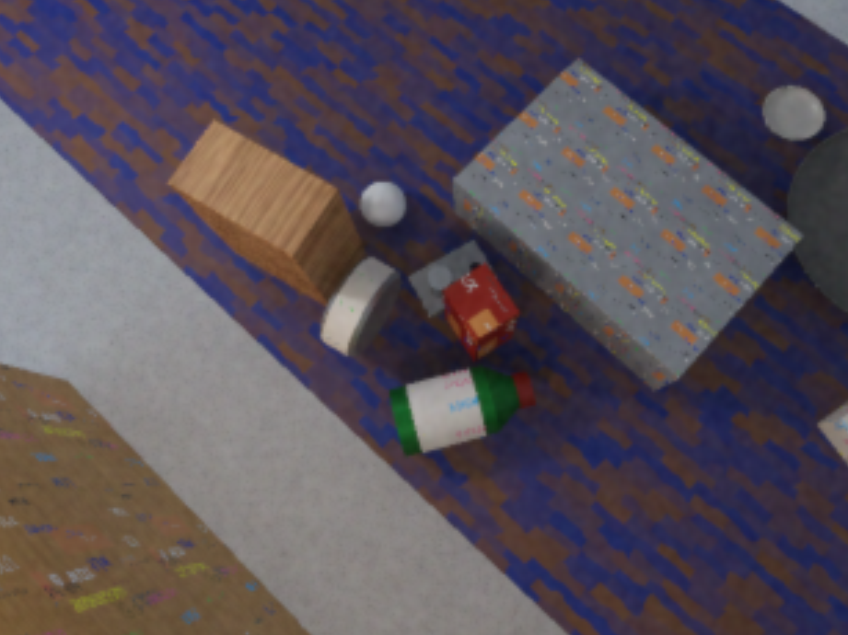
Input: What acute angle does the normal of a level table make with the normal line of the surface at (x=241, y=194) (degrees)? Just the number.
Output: 0
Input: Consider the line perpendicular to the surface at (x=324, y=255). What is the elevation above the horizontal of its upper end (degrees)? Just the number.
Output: 0
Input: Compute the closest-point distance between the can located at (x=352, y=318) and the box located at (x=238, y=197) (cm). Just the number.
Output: 1.1
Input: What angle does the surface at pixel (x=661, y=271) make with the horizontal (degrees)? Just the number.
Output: 0
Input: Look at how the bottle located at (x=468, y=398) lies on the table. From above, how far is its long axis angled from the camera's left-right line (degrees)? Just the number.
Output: 14
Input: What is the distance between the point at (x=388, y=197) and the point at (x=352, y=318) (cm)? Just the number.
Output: 13.0
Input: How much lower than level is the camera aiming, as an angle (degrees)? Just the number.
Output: 78
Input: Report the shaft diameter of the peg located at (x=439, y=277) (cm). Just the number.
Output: 2.2
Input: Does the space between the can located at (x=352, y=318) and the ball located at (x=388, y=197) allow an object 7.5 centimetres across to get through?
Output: no
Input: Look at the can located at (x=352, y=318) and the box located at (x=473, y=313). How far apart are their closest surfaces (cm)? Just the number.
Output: 4.6
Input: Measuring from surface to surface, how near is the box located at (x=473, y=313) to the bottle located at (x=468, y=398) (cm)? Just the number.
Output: 0.9
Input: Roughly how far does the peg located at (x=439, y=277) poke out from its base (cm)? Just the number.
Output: 3.3
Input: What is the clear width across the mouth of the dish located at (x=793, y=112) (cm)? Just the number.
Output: 5.6
